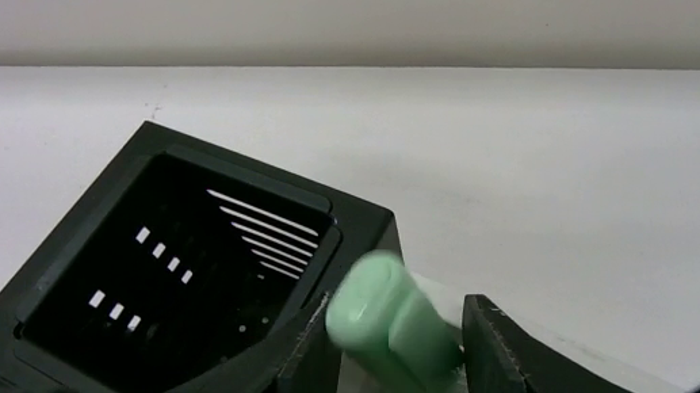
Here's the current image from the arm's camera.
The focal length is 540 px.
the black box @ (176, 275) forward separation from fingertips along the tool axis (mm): 50
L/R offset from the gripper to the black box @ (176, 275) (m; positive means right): -0.095
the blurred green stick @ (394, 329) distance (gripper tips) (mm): 24
